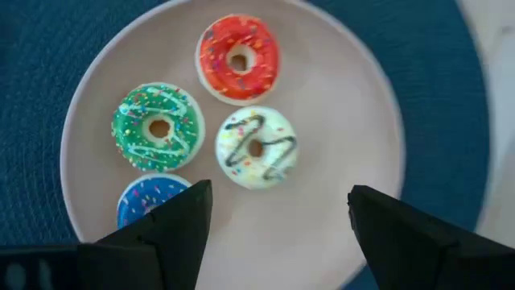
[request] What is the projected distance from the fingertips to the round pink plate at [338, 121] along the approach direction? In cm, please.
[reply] 7.4 centimetres
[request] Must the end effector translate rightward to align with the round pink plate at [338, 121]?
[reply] Yes
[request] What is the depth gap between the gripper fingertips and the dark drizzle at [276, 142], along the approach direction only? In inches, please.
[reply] 1.7 inches
